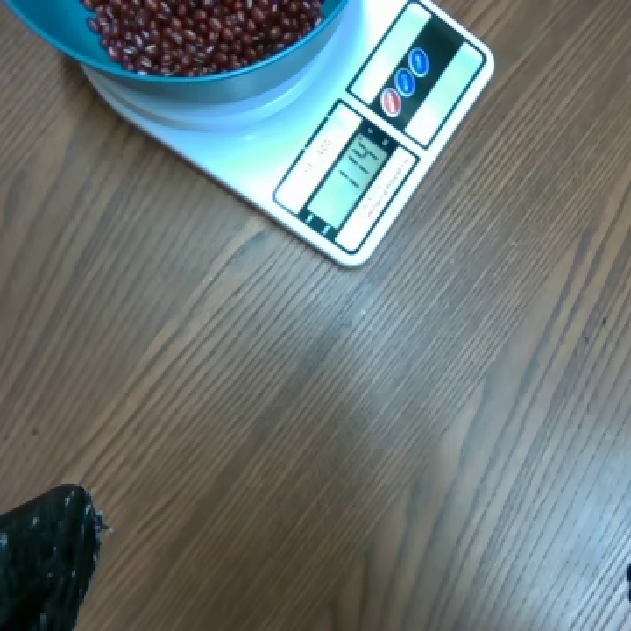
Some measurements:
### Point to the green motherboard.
not found

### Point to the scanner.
not visible

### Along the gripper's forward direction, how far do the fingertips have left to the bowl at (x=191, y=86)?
approximately 17.9 centimeters

